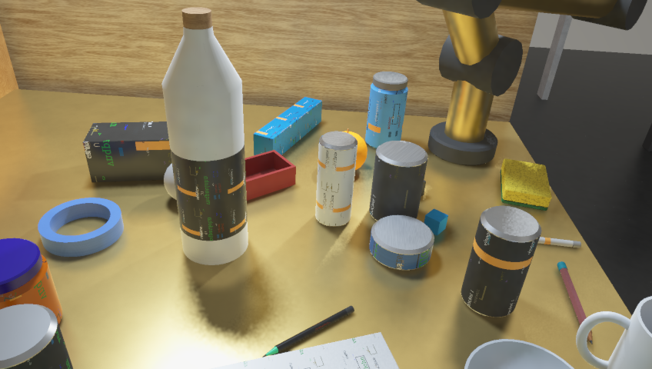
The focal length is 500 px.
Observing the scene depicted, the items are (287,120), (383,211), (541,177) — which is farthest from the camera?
(287,120)

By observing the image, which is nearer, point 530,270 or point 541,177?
point 530,270

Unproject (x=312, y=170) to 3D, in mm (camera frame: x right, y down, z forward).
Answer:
(-23, -25, 871)

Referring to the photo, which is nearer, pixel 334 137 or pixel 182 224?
pixel 182 224

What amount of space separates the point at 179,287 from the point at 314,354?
0.23 metres

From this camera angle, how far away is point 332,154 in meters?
0.67

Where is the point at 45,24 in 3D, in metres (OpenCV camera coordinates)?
(-0.596, -0.339, 1.063)

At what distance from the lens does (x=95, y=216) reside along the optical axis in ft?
2.38

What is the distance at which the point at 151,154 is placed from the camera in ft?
2.60

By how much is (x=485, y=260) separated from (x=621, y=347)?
15.1cm

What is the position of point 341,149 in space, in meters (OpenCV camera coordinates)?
(0.021, -0.046, 0.662)

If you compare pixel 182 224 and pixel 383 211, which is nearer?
pixel 182 224

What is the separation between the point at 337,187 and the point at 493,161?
0.39 metres

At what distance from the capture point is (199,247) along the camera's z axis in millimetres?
636

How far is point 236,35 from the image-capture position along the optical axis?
1.05 m

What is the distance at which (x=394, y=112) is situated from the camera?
903 mm

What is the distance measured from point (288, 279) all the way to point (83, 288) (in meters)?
0.25

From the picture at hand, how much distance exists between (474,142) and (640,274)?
1.64m

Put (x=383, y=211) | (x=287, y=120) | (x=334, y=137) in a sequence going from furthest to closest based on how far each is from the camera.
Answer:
(x=287, y=120) > (x=383, y=211) > (x=334, y=137)

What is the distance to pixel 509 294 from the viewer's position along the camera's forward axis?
22.58 inches

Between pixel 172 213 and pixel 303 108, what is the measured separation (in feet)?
1.17

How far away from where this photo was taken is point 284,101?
3.704ft

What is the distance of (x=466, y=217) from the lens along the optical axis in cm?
77.1
